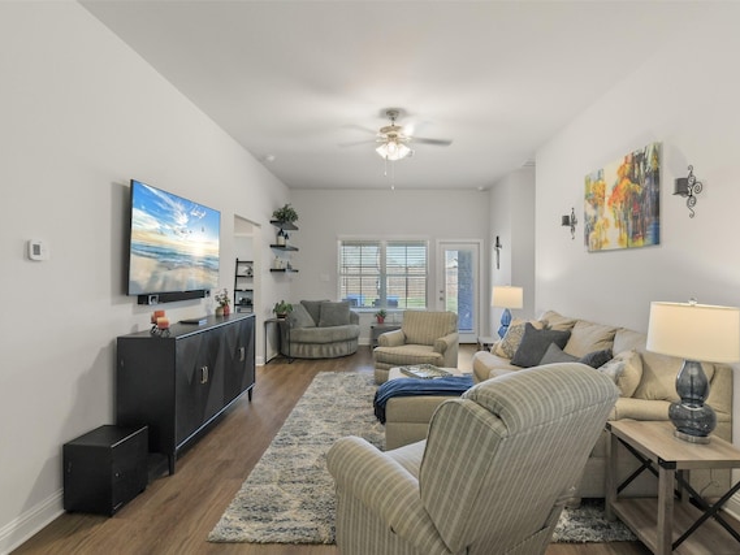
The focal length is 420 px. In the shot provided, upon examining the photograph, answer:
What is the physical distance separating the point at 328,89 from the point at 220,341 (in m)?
2.29

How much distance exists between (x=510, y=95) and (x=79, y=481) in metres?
4.05

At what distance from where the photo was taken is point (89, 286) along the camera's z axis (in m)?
2.61

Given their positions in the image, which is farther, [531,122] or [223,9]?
[531,122]

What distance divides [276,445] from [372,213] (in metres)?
5.18

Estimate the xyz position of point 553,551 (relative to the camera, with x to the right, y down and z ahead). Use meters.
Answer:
(0.89, 1.33, 1.98)

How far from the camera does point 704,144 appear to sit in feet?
7.95

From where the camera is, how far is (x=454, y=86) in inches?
133

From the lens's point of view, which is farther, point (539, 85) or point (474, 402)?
point (539, 85)

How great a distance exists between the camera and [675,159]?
2.67 m

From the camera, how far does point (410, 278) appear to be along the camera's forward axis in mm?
7772

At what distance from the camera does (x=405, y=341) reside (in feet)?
17.4

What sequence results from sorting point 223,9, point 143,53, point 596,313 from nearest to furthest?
point 223,9
point 143,53
point 596,313

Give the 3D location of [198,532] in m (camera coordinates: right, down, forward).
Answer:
(-0.88, 1.31, 2.19)

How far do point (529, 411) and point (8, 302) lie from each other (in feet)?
7.79

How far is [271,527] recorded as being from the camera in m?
2.19

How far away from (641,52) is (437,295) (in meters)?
5.33

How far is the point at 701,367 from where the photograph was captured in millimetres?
2030

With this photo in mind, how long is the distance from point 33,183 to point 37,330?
75cm

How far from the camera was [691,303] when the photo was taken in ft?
6.53

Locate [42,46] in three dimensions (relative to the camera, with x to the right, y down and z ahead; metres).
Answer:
(-1.70, -1.21, 2.25)

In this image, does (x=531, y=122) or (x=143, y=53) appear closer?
(x=143, y=53)

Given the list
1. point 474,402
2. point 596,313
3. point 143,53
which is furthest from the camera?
point 596,313
